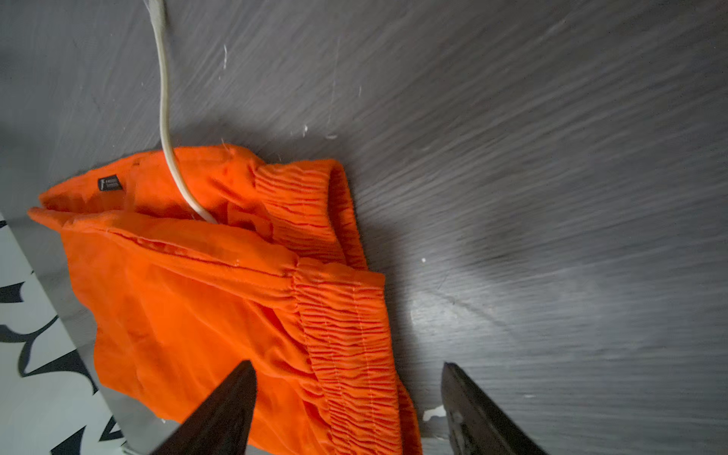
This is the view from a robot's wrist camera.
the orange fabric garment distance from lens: 13.3 centimetres
